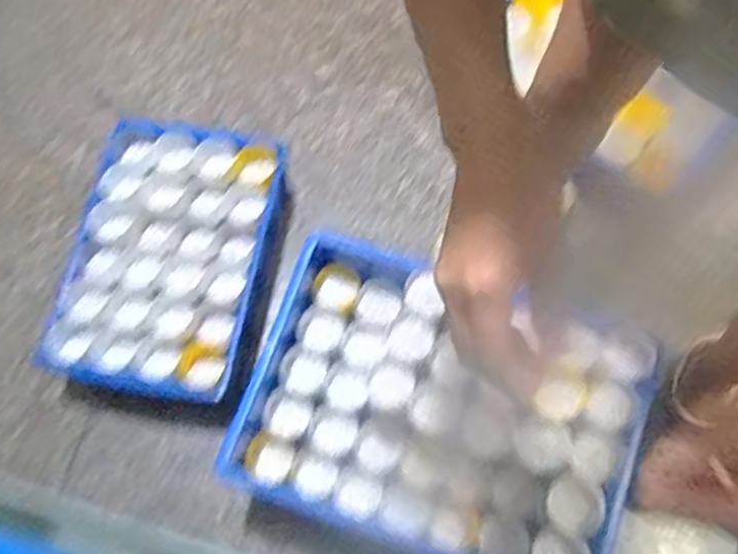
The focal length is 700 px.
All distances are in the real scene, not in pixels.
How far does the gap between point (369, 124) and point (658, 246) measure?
0.498m

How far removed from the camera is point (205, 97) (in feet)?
3.927

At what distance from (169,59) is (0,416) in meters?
0.647

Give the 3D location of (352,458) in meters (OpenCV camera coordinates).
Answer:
(-0.022, 0.238, 0.891)

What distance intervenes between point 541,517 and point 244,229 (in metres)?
0.566

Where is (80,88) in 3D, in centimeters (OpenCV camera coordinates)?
(-48.4, -30.8, 119.8)

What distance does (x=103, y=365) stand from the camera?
93.2 cm

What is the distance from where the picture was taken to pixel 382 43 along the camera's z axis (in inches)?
48.93

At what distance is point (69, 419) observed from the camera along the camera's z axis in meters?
1.008

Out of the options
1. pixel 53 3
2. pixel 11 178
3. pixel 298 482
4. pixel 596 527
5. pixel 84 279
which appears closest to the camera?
pixel 596 527

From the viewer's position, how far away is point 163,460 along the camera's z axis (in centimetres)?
97.1

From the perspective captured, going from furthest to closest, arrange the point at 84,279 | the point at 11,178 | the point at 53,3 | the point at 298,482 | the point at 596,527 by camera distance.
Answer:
the point at 53,3 → the point at 11,178 → the point at 84,279 → the point at 298,482 → the point at 596,527

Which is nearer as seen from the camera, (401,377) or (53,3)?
(401,377)

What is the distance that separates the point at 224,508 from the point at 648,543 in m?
0.574

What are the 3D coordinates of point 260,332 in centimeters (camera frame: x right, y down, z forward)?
(-15.8, 8.4, 100.7)

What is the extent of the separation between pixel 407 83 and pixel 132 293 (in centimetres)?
57.1

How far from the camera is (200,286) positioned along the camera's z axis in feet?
3.242

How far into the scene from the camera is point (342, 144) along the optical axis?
117.7cm

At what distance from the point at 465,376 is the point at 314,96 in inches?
22.96

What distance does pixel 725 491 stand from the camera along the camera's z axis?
0.914 meters

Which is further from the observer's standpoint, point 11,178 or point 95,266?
point 11,178

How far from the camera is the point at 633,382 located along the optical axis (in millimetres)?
850
